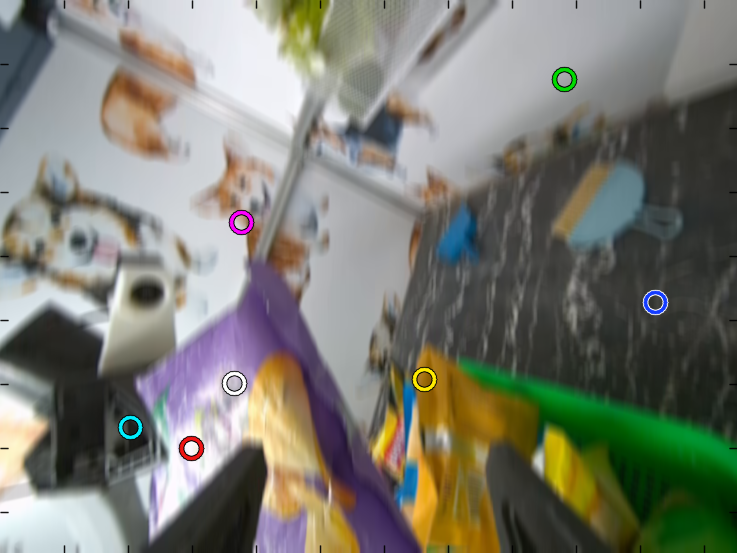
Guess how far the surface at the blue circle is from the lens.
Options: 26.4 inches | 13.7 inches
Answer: 13.7 inches
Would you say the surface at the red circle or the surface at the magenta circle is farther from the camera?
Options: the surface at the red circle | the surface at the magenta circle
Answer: the surface at the magenta circle
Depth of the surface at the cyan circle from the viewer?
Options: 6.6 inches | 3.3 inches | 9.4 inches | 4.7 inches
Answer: 9.4 inches
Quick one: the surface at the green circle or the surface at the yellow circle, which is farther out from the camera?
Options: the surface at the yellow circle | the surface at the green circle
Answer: the surface at the green circle
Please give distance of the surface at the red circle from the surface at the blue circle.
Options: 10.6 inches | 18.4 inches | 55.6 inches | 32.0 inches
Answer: 18.4 inches
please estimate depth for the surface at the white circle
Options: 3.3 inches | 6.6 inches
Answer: 6.6 inches
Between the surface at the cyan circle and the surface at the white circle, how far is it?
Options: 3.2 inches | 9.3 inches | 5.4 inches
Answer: 5.4 inches
